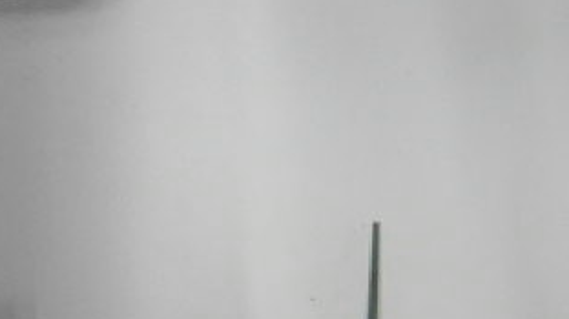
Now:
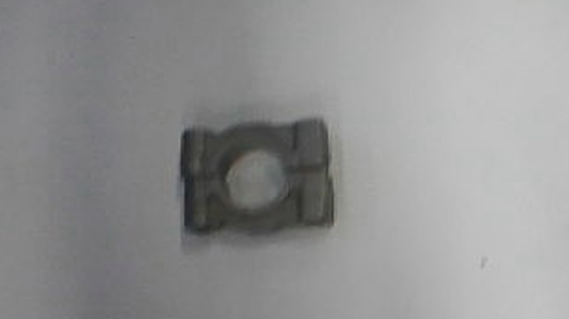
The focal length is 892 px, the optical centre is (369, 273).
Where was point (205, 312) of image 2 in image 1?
out of view
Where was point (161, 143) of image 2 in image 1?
out of view
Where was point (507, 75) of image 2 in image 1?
[223, 286]
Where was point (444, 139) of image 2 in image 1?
out of view
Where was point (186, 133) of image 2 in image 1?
out of view
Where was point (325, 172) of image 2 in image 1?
out of view
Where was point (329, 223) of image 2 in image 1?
out of view
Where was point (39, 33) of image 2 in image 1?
out of view
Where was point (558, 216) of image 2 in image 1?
out of view
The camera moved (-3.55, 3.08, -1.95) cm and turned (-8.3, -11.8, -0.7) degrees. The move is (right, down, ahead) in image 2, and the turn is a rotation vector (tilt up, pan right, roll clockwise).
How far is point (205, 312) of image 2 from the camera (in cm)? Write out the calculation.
Match in image 1: out of view, so can't triangulate
Estimated depth: about 31.6 cm
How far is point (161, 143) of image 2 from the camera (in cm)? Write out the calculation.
Match in image 1: out of view, so can't triangulate
Estimated depth: about 33.3 cm
